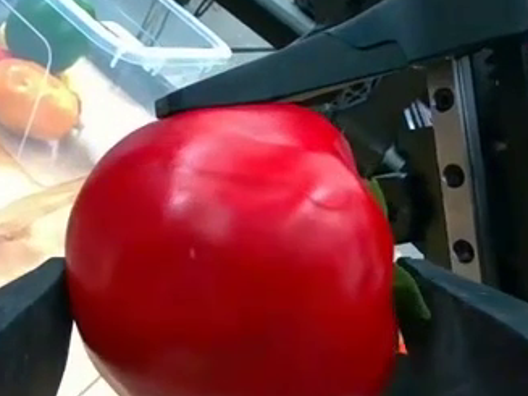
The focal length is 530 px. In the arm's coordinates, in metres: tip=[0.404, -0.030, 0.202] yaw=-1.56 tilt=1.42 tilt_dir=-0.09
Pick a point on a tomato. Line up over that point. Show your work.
Tomato: pixel (230, 244)
Going straight down, the gripper lands: below the image
Offset right in the image ≈ -0.017 m
Offset up in the image ≈ -0.022 m (as if seen from straight overhead; perspective puts the point's pixel above the landing spot)
Image right, in the arm's axes = (cos(yaw), sin(yaw)) = (cos(-1.56), sin(-1.56)) = (0.011, -1.000)
Image up, in the arm's axes = (-sin(yaw), cos(yaw)) = (1.000, 0.011)
Move = offset right * image right + offset up * image up = -0.017 * (0.011, -1.000) + (-0.022) * (1.000, 0.011) = (-0.022, 0.017) m
Goal = tip + move = (0.404, -0.030) + (-0.022, 0.017) = (0.382, -0.013) m
Length of the move = sqrt((-0.022)^2 + 0.017^2) = 0.028 m
Lined up to begin with (within 0.02 m)? 0.028 >= 0.02, so no
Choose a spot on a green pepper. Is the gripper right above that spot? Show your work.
Green pepper: pixel (36, 15)
Going straight down, the gripper lands: below the image
Offset right in the image ≈ -0.096 m
Offset up in the image ≈ 0.310 m
Image right, in the arm's axes = (cos(yaw), sin(yaw)) = (cos(-1.56), sin(-1.56)) = (0.011, -1.000)
Image up, in the arm's axes = (-sin(yaw), cos(yaw)) = (1.000, 0.011)
Move = offset right * image right + offset up * image up = -0.096 * (0.011, -1.000) + 0.310 * (1.000, 0.011) = (0.309, 0.099) m
Goal = tip + move = (0.404, -0.030) + (0.309, 0.099) = (0.713, 0.069) m
Length of the move = sqrt(0.309^2 + 0.099^2) = 0.324 m
Lined up (within 0.02 m)? 0.324 >= 0.02, so no
